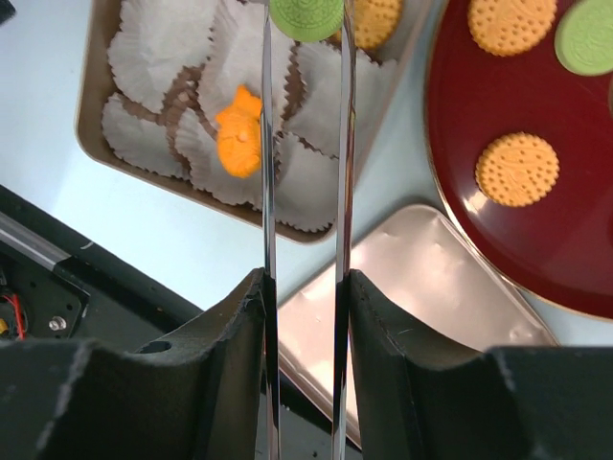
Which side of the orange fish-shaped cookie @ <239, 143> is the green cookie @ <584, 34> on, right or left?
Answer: right
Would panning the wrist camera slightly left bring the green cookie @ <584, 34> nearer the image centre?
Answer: no
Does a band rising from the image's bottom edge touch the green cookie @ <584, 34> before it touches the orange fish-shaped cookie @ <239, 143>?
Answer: no
